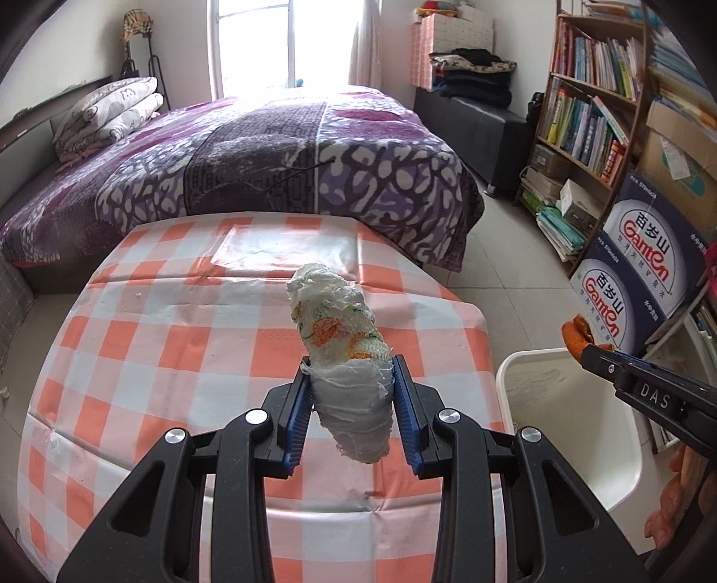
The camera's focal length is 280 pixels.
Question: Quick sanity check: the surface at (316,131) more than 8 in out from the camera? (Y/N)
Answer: Y

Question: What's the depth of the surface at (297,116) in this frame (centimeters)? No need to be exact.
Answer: 60 cm

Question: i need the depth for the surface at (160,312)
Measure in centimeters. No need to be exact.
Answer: 28 cm

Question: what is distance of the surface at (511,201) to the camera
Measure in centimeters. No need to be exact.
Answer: 110 cm

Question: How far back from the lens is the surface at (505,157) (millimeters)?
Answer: 924 mm

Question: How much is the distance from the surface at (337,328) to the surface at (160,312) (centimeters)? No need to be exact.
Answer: 29 cm

